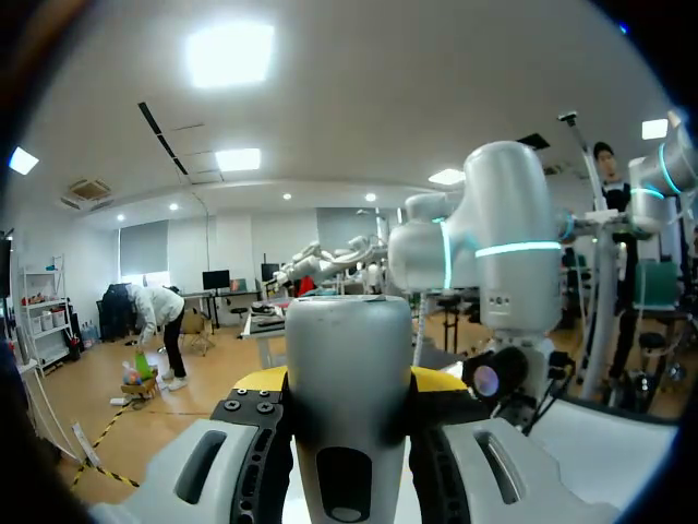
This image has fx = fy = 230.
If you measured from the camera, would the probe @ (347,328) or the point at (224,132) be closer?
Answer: The probe @ (347,328), it seems.
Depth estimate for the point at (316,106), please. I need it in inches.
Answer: Roughly 71.4 in from the viewpoint.
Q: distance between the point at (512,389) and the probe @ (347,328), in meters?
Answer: Looks like 0.195 m.
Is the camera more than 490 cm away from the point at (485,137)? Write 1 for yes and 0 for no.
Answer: 0
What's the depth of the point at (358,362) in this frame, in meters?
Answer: Roughly 0.076 m from the viewpoint.
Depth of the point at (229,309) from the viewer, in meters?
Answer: Roughly 4.006 m from the viewpoint.
